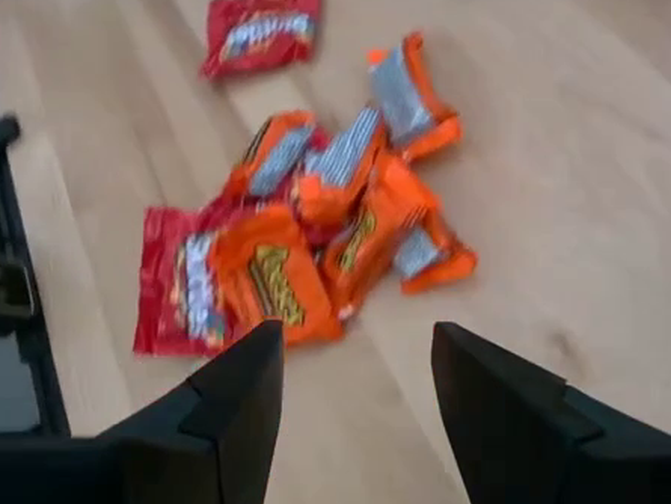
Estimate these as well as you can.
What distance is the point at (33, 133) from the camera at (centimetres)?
37.9 centimetres.
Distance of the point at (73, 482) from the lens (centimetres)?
3.4 centimetres.
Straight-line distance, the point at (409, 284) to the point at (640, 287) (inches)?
4.0 inches.
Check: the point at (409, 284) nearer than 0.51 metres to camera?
Yes.
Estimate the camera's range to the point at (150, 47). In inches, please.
14.3 inches.
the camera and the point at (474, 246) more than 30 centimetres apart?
No.
